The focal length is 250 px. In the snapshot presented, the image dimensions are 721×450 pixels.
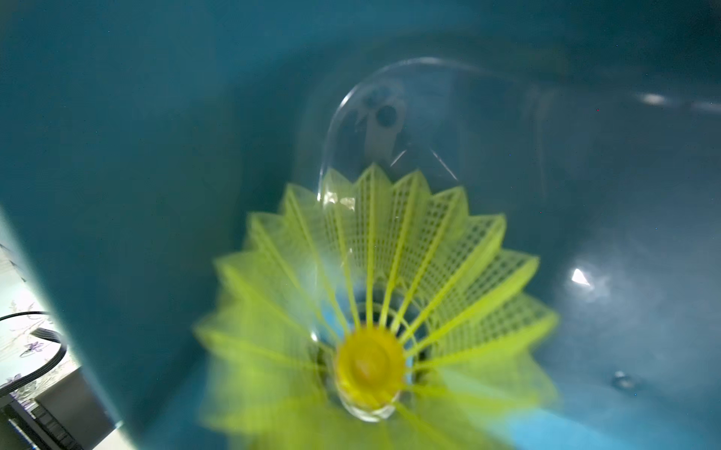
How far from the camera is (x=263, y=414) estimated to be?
80 millimetres

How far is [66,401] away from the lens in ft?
0.681

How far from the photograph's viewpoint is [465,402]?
84 mm

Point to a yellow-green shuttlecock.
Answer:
[370,311]

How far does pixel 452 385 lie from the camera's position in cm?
8.9

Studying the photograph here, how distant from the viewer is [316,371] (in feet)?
0.310

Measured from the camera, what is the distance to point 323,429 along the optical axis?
0.272 feet
